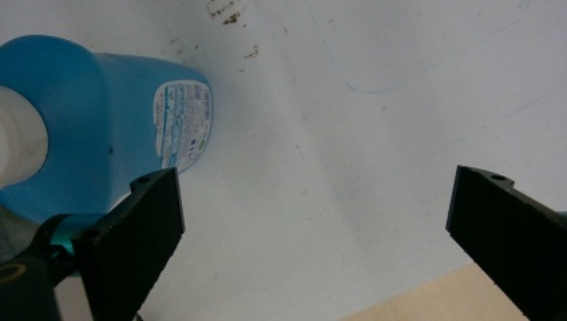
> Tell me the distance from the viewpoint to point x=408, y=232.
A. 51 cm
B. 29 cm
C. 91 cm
B
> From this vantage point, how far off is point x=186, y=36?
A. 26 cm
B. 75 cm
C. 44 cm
A
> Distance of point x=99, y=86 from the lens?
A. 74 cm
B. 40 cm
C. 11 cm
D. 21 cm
C
